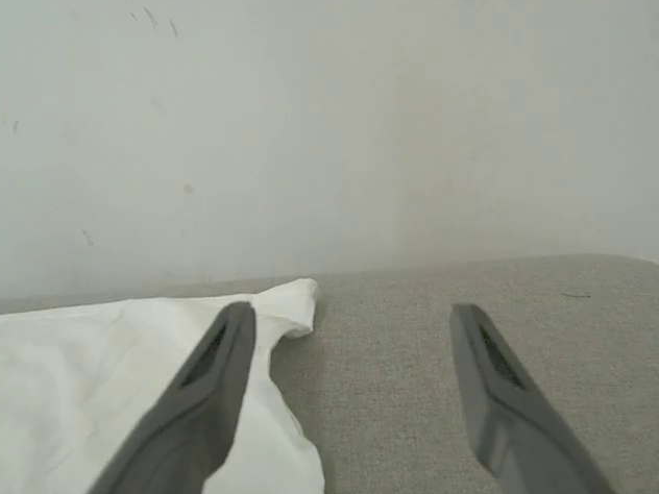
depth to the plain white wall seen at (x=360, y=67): 462 mm
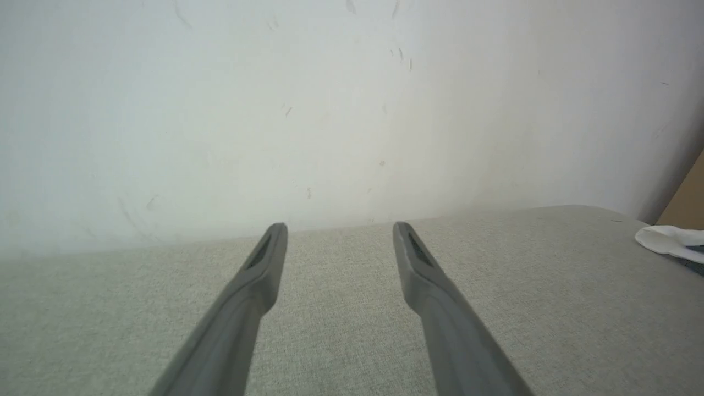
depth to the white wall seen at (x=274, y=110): 361 mm
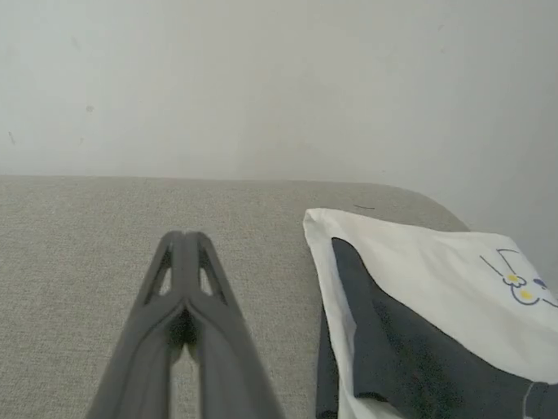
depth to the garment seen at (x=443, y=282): 305 mm
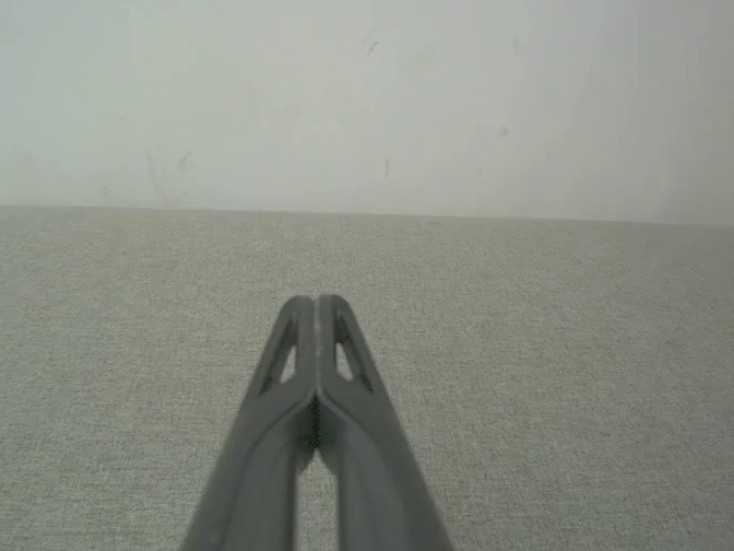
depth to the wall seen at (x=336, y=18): 496 mm
